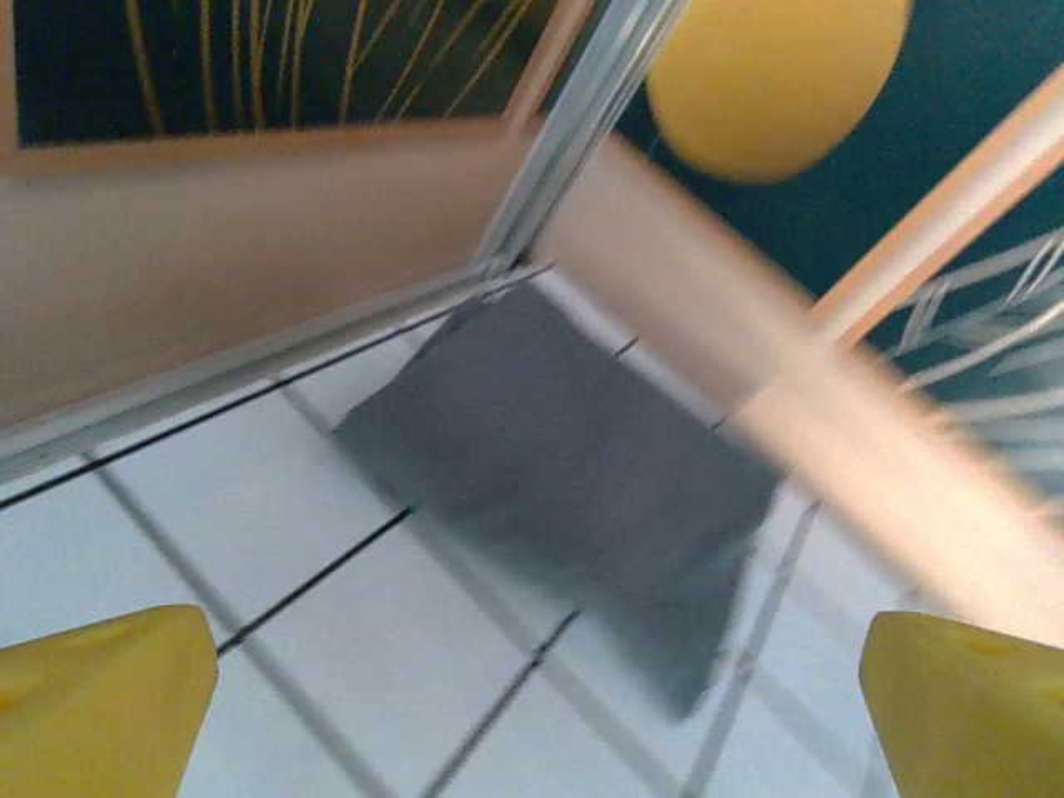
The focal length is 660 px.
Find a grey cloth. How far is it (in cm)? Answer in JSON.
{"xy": [516, 433], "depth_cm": 38.6}
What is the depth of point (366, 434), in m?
0.330
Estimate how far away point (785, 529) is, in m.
0.498
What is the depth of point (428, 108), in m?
0.395
